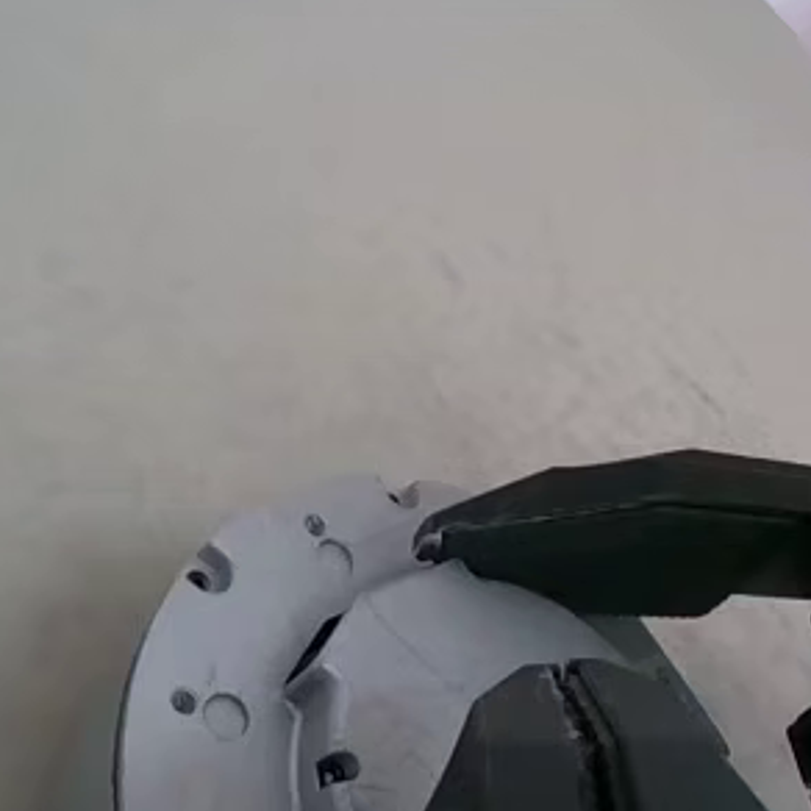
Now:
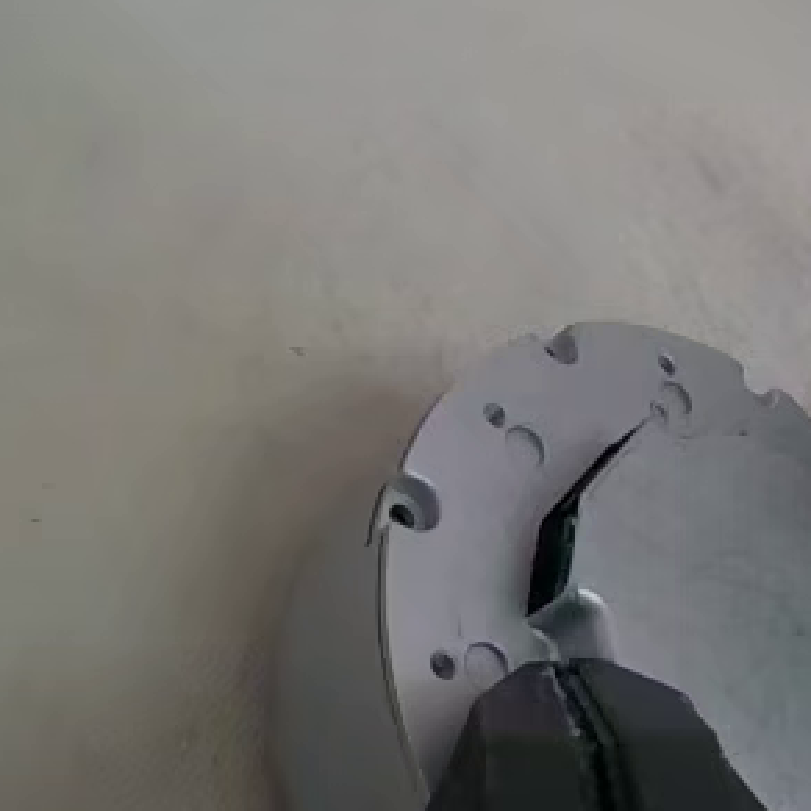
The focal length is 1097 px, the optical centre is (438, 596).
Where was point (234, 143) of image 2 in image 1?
out of view
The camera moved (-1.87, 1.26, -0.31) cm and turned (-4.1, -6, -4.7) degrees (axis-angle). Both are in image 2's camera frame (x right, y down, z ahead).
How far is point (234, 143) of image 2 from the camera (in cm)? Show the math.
Same point in image 1: out of view, so can't triangulate
Depth ≈ 16.4 cm
